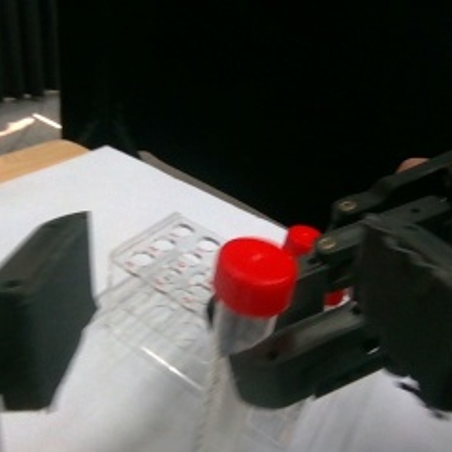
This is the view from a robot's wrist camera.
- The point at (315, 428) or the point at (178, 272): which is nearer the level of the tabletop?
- the point at (315, 428)
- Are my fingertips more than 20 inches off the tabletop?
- no
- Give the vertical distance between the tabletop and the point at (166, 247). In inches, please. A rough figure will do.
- 3 inches
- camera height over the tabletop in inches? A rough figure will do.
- 10 inches
